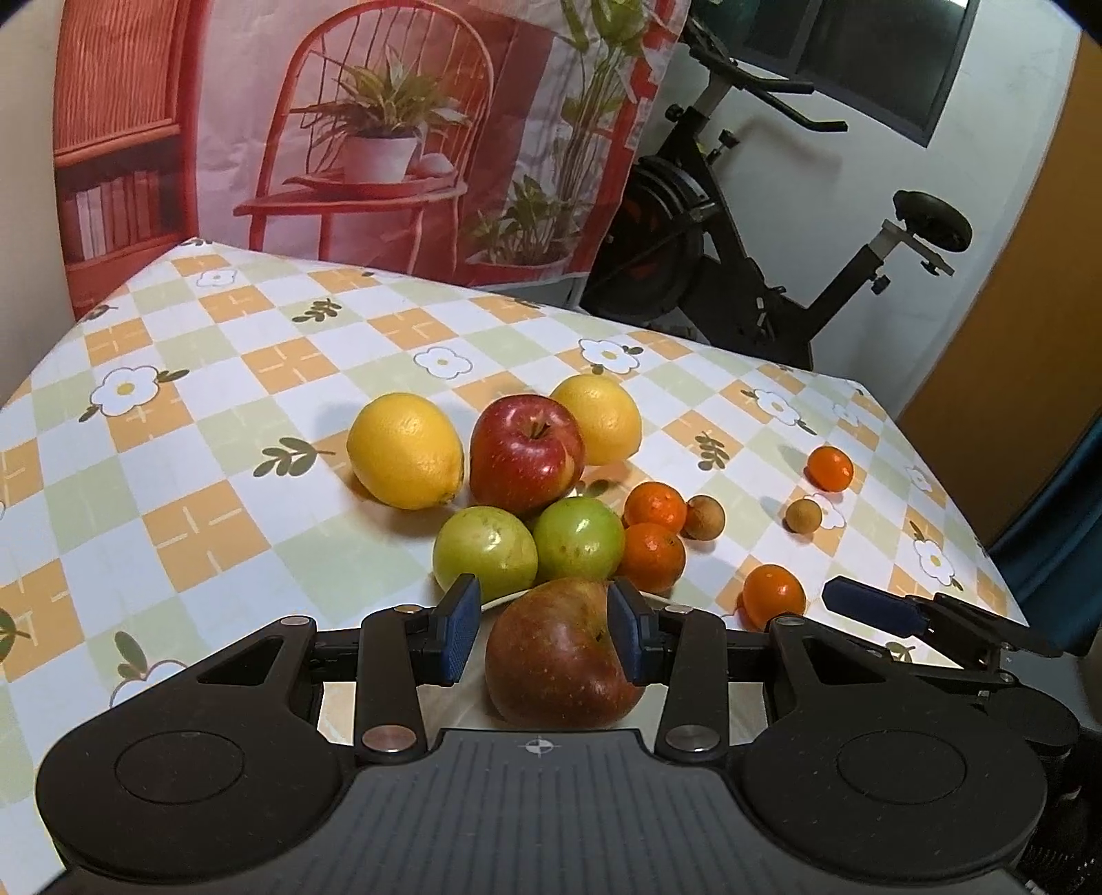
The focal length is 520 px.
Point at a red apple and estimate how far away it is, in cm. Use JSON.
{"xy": [525, 439], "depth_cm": 25.1}
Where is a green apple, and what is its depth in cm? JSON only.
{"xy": [483, 542], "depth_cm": 21.8}
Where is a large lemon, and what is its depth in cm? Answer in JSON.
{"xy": [403, 445], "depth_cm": 23.9}
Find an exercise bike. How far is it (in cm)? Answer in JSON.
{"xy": [652, 265], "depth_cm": 133.6}
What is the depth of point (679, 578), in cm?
28.6
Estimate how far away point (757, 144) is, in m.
1.22
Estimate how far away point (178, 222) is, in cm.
53.5
